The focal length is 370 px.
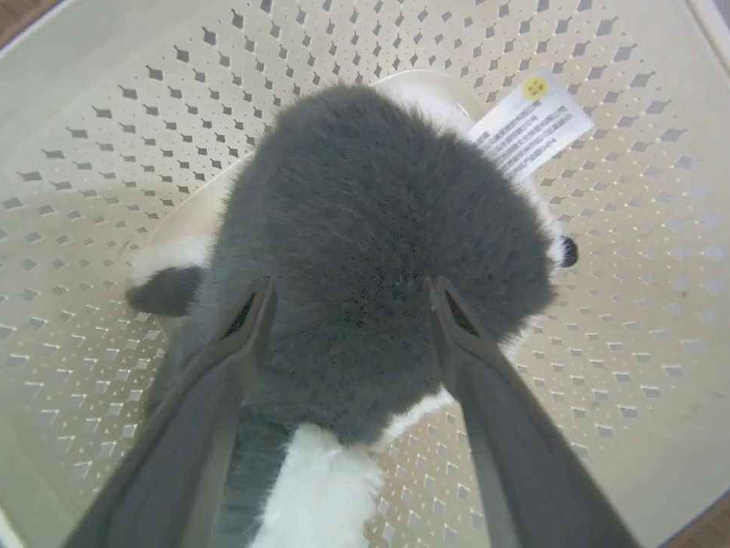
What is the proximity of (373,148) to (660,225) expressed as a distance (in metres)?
0.138

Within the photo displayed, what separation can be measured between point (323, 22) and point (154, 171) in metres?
0.115

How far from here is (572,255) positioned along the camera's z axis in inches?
8.59

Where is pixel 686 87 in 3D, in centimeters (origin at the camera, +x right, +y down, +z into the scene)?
(11.7, -6.8, 13.1)

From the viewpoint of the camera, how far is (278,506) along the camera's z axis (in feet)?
0.413

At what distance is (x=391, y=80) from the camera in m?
0.230

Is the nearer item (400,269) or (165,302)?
(400,269)

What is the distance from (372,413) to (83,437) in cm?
12.4

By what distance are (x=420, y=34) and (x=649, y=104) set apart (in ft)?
0.385

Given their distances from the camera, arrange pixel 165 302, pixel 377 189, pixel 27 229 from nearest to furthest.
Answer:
pixel 377 189
pixel 27 229
pixel 165 302

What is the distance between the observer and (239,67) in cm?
16.5

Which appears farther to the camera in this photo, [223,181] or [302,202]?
[223,181]

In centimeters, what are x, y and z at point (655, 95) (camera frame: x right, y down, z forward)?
(11.4, -7.0, 14.1)

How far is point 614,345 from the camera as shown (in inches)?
6.92

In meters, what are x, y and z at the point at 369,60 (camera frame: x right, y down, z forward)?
(0.002, -0.120, 0.206)

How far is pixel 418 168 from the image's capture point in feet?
0.405

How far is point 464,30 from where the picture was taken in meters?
0.192

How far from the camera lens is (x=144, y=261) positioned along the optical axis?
225 mm

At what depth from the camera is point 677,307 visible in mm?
158

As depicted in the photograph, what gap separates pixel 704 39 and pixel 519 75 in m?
0.087

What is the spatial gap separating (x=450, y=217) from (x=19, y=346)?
17.7 centimetres

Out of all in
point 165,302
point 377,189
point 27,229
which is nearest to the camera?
point 377,189

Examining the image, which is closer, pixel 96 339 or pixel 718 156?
pixel 718 156
